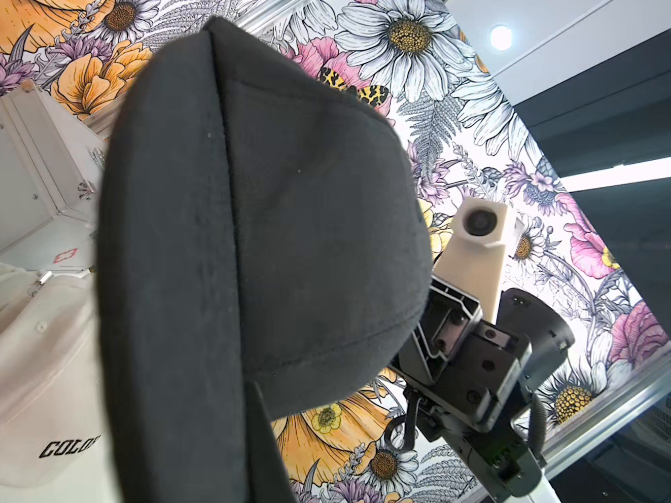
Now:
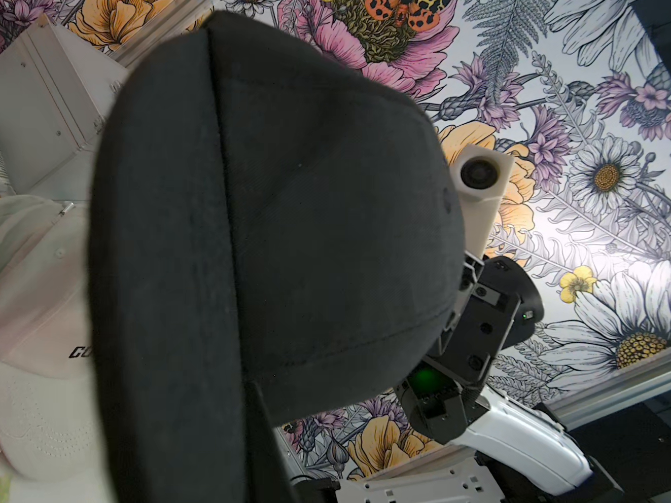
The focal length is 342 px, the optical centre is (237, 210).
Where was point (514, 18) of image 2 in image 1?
[435, 115]
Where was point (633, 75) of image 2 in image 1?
[527, 164]
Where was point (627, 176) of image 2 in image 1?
[536, 245]
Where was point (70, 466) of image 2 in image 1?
out of view
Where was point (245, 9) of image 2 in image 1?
hidden
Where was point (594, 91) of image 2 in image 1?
[501, 175]
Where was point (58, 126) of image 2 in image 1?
[35, 189]
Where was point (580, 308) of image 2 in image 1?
hidden
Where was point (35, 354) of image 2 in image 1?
out of view
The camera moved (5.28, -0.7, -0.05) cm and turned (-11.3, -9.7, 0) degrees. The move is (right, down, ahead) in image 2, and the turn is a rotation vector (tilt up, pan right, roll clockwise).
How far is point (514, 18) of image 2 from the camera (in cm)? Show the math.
Match in image 1: (435, 115)
Lens distortion: small, but non-square pixels can throw off triangulation
Depth ≈ 62.2 cm
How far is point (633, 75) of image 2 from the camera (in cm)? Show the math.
Match in image 1: (527, 164)
Lens distortion: small, but non-square pixels can throw off triangulation
Depth ≈ 60.1 cm
